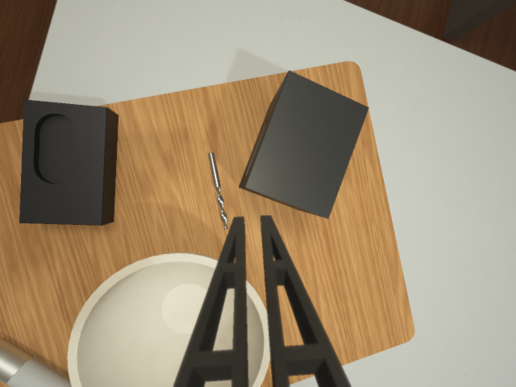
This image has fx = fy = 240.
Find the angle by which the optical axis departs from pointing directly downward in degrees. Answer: 8
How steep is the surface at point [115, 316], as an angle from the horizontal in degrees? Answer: 56
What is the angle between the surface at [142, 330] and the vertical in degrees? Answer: 43
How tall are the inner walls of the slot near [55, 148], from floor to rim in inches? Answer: 0.2
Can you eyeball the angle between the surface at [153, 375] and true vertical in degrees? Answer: 37
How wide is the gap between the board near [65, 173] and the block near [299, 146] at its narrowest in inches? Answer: 3.8
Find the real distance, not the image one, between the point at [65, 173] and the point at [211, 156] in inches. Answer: 4.1
